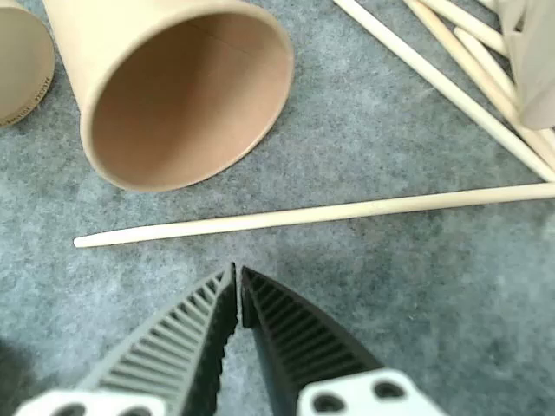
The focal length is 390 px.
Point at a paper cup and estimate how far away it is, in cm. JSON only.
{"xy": [182, 81], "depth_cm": 17.2}
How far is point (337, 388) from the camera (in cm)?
7.3
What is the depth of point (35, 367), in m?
0.154
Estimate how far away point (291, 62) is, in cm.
13.5
